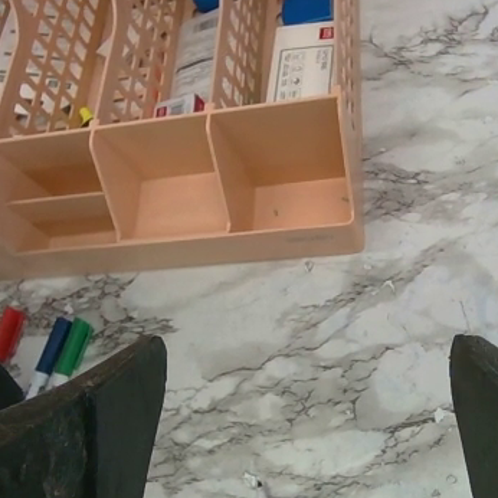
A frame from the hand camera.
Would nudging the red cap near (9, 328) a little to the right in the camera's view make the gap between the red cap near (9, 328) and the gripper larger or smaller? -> smaller
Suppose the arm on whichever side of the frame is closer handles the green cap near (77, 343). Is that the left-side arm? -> yes
